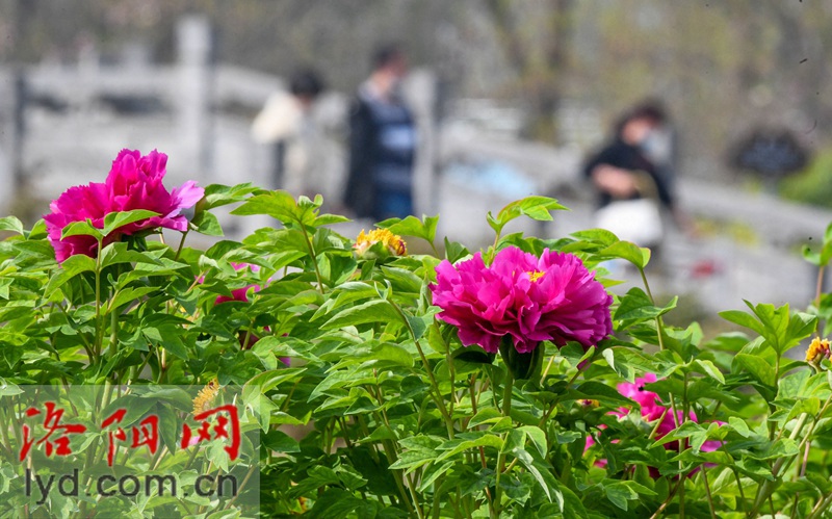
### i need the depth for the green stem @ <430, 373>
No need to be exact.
1.8m.

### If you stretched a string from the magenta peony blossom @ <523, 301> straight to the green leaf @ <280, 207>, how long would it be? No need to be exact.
0.3m.

